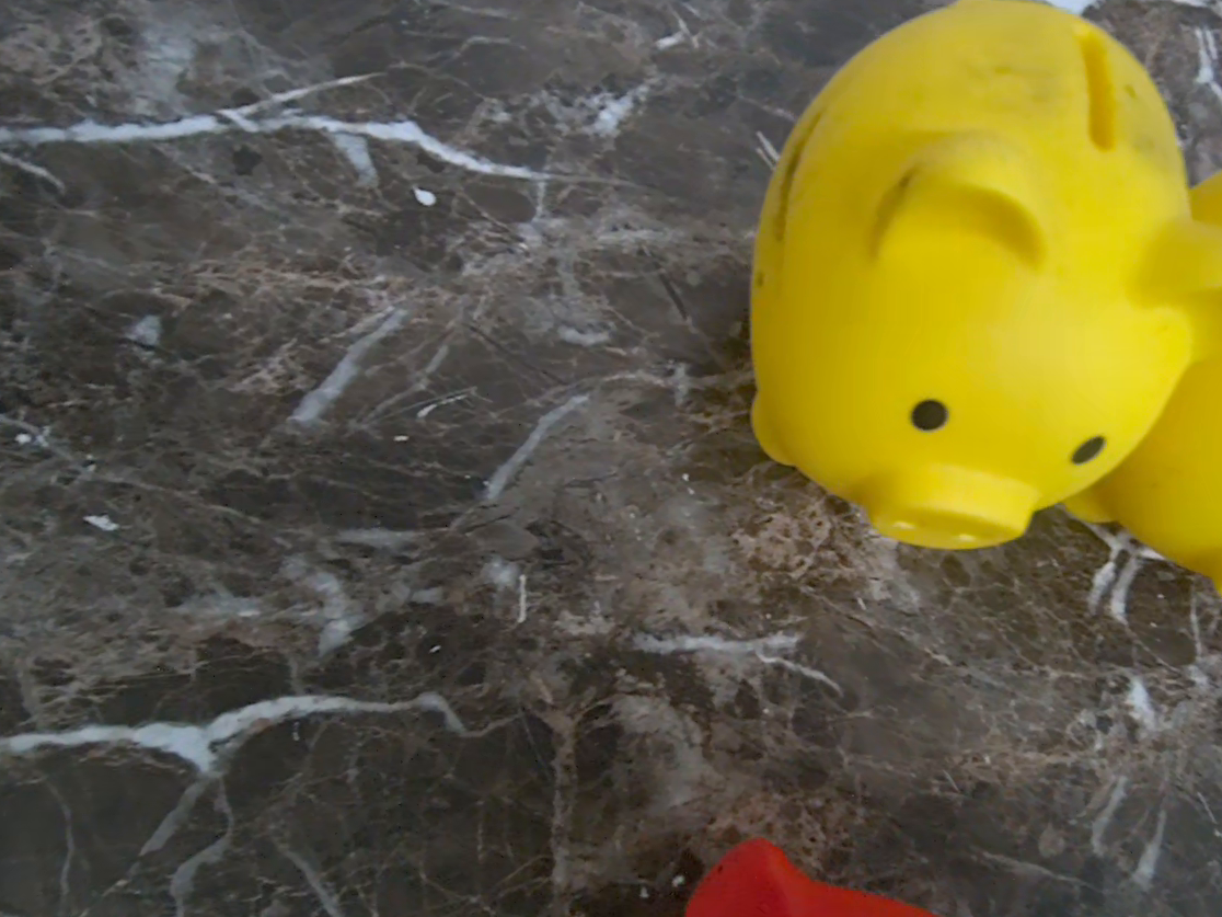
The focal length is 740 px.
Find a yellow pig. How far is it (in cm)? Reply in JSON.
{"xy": [996, 286], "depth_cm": 13.9}
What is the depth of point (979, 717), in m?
0.219
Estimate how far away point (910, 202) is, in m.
0.132
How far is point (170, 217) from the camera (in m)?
0.205
